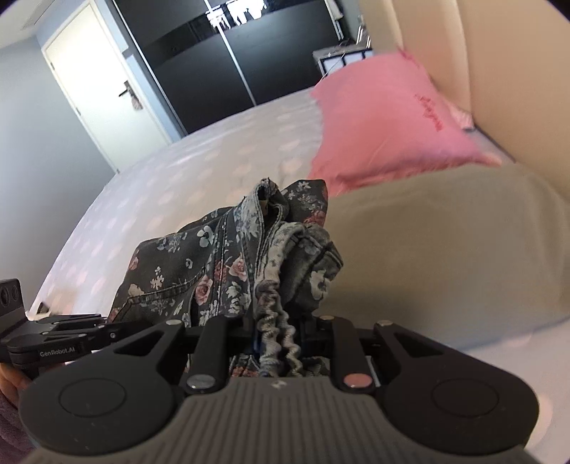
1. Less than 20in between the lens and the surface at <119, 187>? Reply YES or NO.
NO
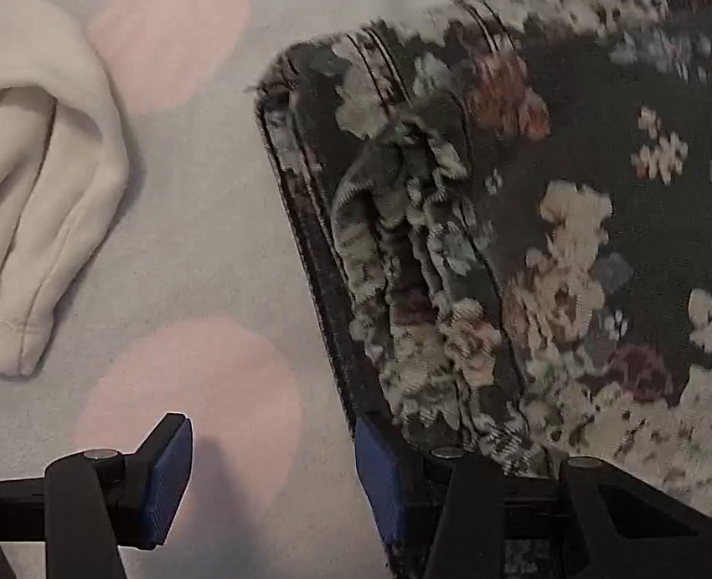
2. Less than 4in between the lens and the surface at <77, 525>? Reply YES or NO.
YES
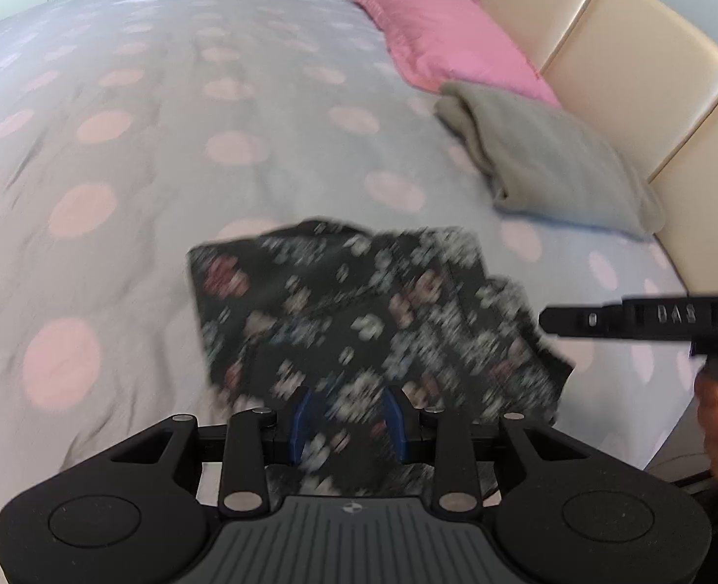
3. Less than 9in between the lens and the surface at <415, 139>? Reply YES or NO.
NO
